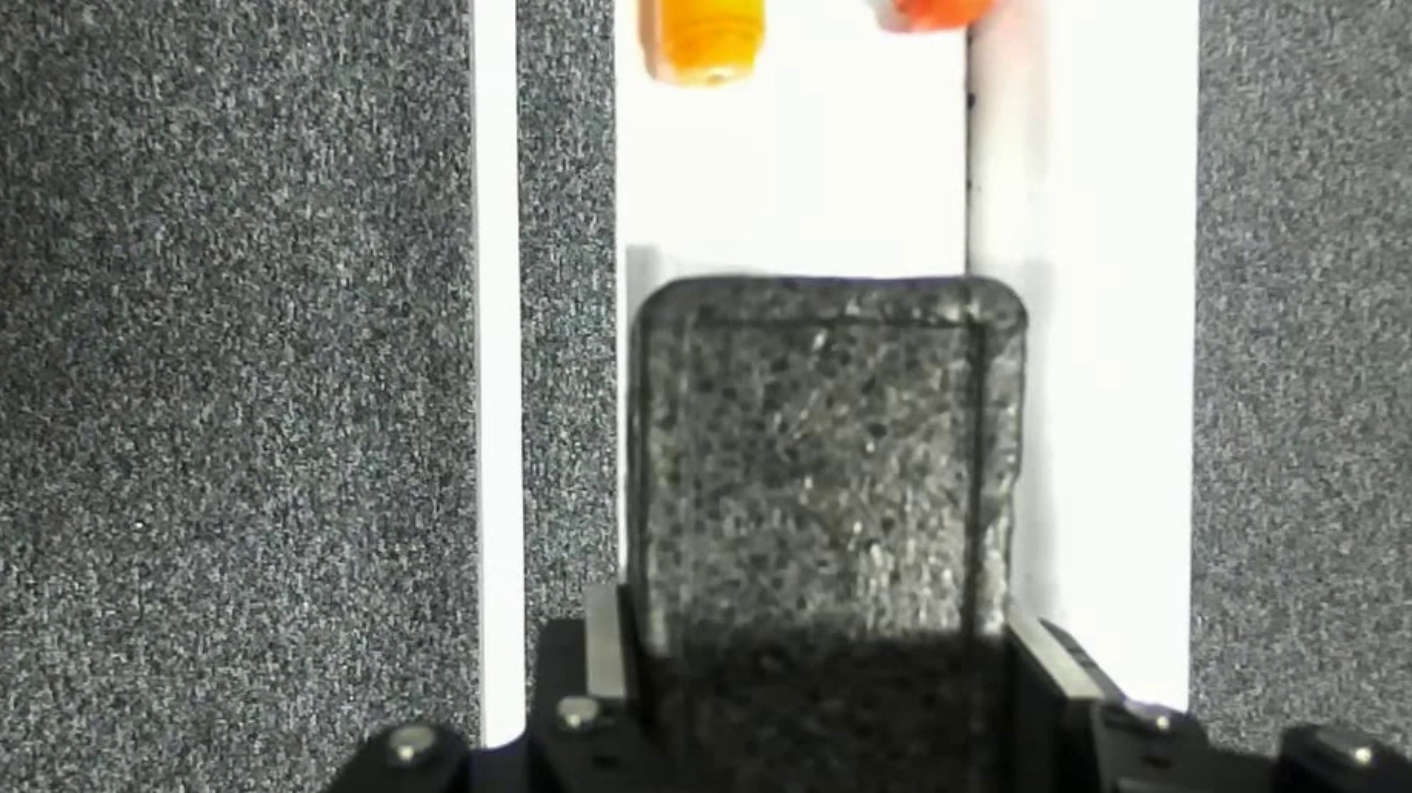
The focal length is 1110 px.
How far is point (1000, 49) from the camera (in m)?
0.191
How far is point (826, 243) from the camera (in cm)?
19.0
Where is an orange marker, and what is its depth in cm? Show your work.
Location: (703, 17)
Opposite edges: (648, 27), (763, 27)
Size in the image = 763 - 648 = 115 px
Actual size ≈ 1.8 cm
Distance from the camera = focal length * actual size / size in the image = 1110 * 1.8 / 115 = 17.4 cm
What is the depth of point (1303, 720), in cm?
112.0
